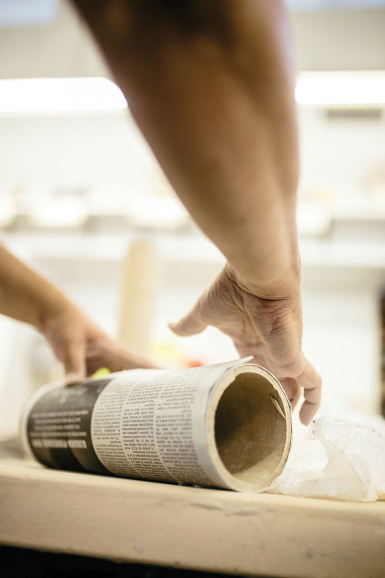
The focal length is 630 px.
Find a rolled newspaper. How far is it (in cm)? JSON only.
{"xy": [167, 427], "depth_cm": 46.9}
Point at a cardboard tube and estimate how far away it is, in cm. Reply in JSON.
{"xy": [249, 428], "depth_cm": 51.8}
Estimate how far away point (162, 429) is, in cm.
47.3
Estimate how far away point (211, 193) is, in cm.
37.8
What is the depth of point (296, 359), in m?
0.54
